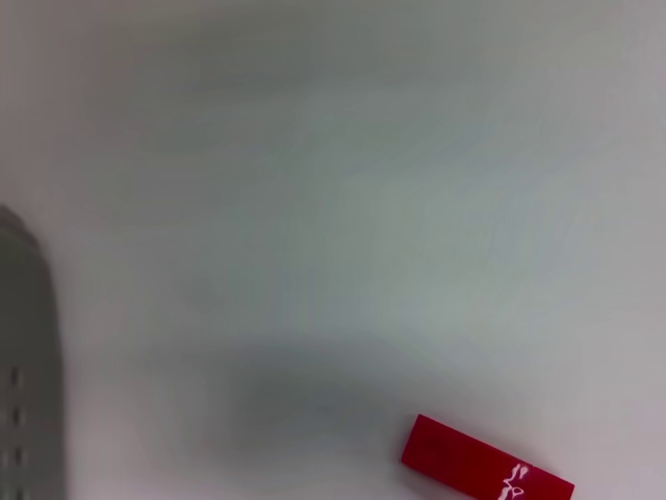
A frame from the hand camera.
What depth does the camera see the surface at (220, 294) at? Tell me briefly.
It's about 0.210 m away.
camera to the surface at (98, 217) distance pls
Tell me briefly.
0.219 m.
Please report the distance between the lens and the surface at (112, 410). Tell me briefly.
It's 0.201 m away.
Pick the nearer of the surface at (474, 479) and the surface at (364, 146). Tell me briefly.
Closer: the surface at (474, 479)
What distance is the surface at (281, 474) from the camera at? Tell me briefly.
The surface at (281, 474) sits about 0.195 m away.
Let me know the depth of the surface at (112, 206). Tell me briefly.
About 0.220 m.
